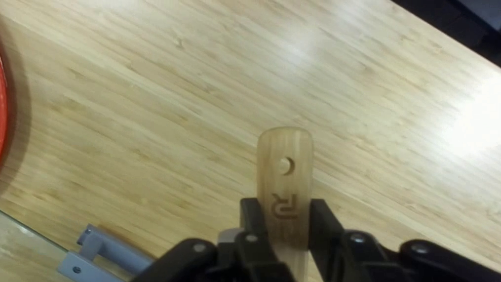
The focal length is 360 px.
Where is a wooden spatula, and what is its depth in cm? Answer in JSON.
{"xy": [286, 142], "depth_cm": 15.4}
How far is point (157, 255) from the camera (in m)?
0.367
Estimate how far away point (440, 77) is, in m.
0.312
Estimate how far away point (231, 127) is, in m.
0.326
